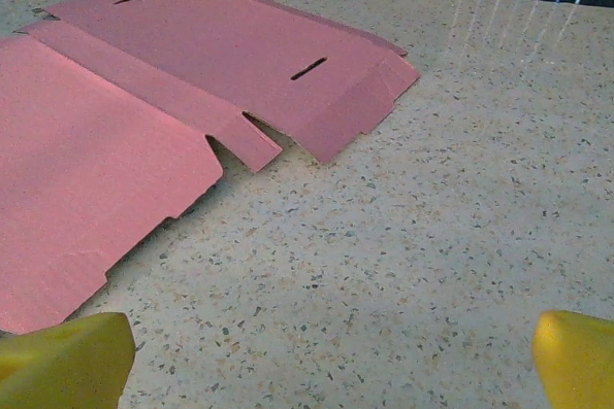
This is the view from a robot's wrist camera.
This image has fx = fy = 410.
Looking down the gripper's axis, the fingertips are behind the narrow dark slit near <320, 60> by 22.8 cm.
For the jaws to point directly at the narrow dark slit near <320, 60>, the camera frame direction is up.
